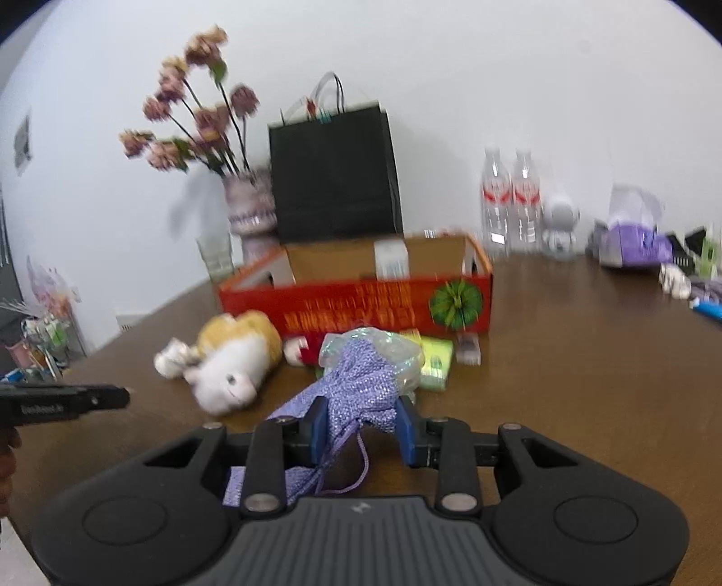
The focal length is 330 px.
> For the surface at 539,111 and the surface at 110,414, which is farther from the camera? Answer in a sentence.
I'd go with the surface at 539,111.
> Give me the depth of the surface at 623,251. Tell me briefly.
Close to 448 millimeters.
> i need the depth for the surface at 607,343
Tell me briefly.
Depth: 306 millimeters.
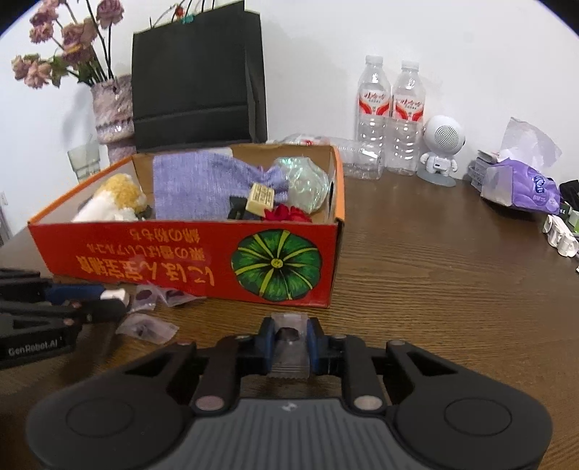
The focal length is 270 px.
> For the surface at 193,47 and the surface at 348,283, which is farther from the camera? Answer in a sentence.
I'd go with the surface at 193,47.
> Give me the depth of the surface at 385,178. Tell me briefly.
Close to 440 millimeters.
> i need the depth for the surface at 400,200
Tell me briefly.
Depth: 366 millimeters.
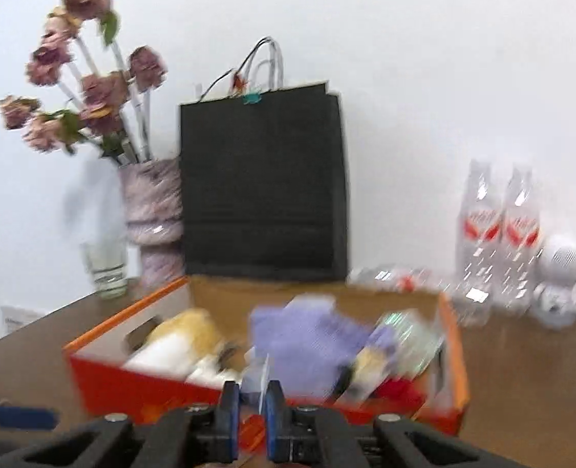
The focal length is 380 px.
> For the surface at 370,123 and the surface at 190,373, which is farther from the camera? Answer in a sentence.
I'd go with the surface at 370,123.
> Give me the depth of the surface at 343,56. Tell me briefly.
Close to 584 millimeters.
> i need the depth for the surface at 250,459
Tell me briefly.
Depth: 248 millimeters.
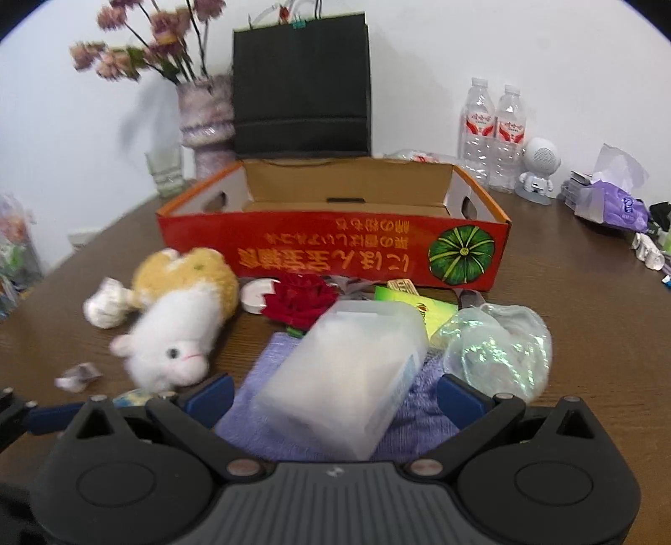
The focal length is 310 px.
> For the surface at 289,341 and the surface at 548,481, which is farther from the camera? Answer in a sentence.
I'd go with the surface at 289,341.
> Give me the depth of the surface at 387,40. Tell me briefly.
Close to 445 millimeters.
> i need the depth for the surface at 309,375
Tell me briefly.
Depth: 157 millimeters.
